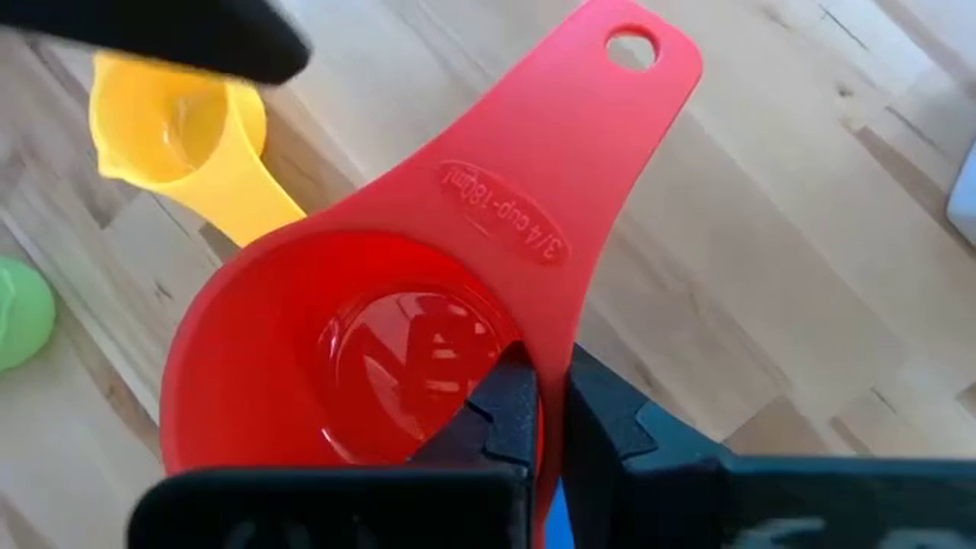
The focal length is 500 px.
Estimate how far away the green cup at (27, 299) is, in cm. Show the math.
Physical size ≈ 4.9 cm
Endpoints: (27, 267), (27, 359)
Apparent size = 359 - 267 = 92 px
Depth = focal length × physical size / apparent size = 500 × 4.9 / 92 = 26.6 cm
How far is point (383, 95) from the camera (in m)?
0.248
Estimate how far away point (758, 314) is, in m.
0.222
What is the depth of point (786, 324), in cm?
22.1
